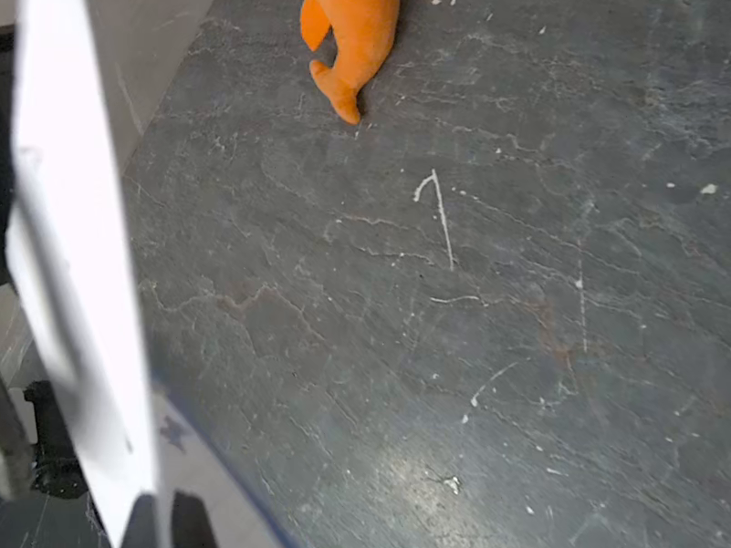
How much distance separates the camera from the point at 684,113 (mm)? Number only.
396

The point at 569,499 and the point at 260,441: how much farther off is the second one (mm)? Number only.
123

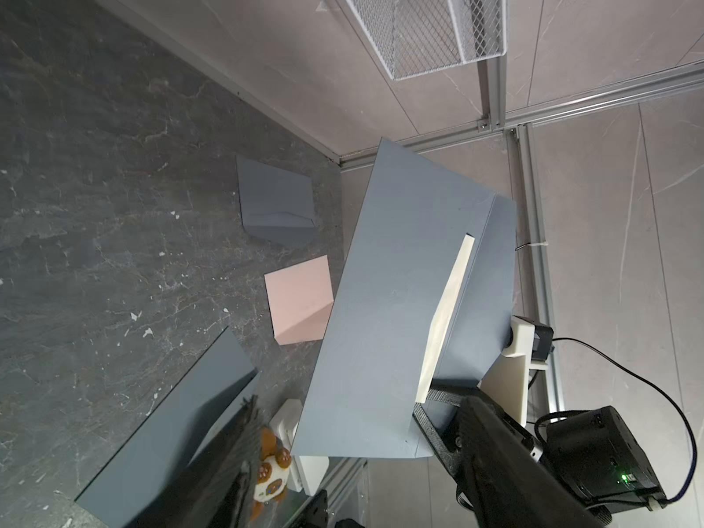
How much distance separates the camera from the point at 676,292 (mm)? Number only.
558

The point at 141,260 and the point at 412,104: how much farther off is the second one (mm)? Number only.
259

